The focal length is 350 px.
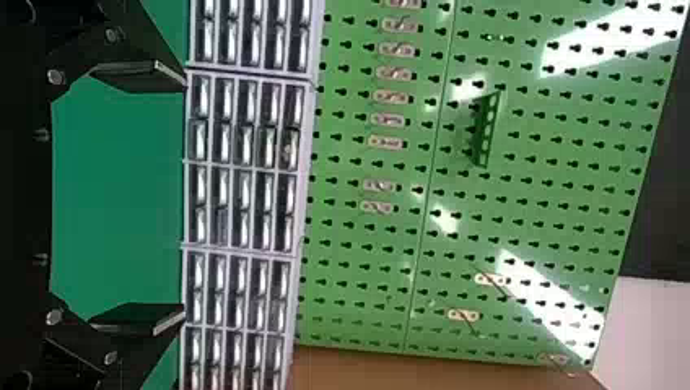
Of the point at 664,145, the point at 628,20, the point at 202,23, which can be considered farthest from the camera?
the point at 664,145

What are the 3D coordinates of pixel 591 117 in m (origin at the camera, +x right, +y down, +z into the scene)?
(0.550, -0.182, 0.781)

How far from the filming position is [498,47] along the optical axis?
757 mm

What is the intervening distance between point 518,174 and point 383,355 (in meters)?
0.556

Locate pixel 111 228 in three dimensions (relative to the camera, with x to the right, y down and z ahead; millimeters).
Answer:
(-324, 41, 481)

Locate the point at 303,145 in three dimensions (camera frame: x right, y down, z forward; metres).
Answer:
(-0.080, -0.099, 0.657)

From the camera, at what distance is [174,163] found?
2.041 feet

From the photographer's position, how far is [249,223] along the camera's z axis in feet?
2.191

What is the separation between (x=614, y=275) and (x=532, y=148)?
0.385 m

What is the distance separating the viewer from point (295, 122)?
0.628m

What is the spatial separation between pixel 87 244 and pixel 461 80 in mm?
741

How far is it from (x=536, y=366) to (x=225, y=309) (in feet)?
2.598

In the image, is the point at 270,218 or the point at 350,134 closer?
the point at 270,218

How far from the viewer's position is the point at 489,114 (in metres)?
0.744

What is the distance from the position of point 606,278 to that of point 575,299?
0.293ft

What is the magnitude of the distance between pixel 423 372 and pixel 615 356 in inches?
23.28

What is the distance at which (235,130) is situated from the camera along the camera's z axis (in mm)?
632

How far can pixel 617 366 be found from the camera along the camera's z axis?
992mm

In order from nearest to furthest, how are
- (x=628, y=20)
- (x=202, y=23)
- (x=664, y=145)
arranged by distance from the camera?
(x=202, y=23)
(x=628, y=20)
(x=664, y=145)

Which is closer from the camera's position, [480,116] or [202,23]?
[202,23]

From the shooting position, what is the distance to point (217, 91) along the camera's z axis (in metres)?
0.623

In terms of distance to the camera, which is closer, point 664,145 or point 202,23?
point 202,23

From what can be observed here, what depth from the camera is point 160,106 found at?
558 millimetres
